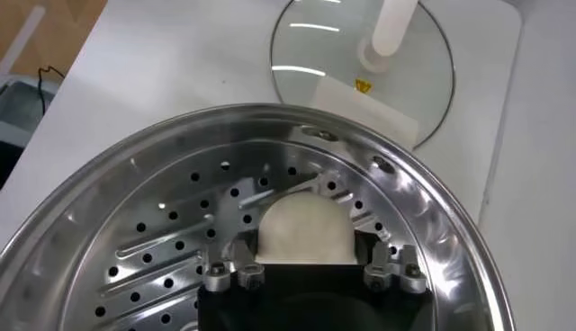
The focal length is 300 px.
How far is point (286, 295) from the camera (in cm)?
13.7
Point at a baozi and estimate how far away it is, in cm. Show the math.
Pixel: (303, 229)
Edges: (258, 228), (354, 228)
Size in the image = 354 - 258 = 96 px
Physical size ≈ 7.6 cm
Distance = focal length * physical size / size in the image = 300 * 7.6 / 96 = 23.8 cm
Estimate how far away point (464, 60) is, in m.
0.457
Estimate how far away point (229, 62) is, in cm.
41.0
